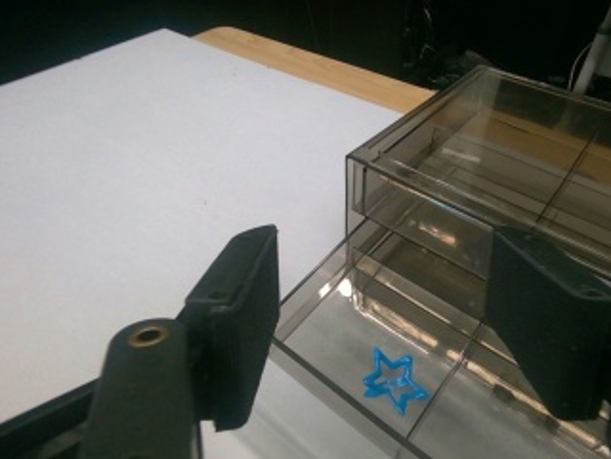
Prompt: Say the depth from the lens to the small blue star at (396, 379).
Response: Approx. 21.4 cm.

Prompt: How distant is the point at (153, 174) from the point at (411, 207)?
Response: Approx. 25.2 cm.

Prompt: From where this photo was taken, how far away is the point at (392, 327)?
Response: Approx. 23.8 cm.

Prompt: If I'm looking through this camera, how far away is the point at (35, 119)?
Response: Approx. 43.6 cm.

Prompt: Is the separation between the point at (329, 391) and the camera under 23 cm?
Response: Yes.

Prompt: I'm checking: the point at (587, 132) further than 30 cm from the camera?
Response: No.

